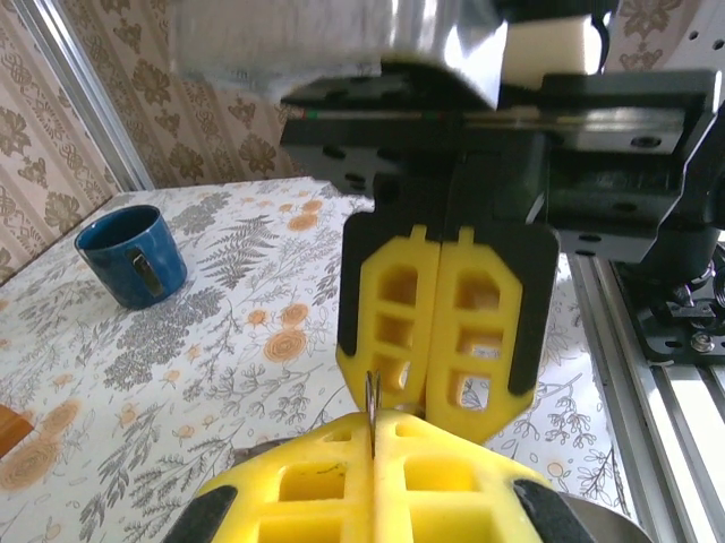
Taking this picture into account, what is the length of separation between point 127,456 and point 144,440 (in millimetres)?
15

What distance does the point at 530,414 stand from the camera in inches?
11.99

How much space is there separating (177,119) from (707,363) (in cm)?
77.0

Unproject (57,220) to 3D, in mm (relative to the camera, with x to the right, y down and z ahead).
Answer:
(-483, -82, 683)

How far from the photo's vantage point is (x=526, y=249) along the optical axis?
10.0 cm

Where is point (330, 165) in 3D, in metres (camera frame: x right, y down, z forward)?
(-0.011, -0.031, 0.128)

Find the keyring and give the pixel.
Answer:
(373,410)

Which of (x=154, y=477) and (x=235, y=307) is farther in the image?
(x=235, y=307)

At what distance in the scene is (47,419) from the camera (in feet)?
1.254

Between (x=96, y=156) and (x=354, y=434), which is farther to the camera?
(x=96, y=156)

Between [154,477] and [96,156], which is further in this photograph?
[96,156]

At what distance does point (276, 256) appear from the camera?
20.62 inches

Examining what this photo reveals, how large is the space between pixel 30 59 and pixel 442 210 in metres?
0.805

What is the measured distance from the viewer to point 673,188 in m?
0.110

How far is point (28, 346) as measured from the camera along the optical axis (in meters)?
0.469

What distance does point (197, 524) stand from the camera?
56mm

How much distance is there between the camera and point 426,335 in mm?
110
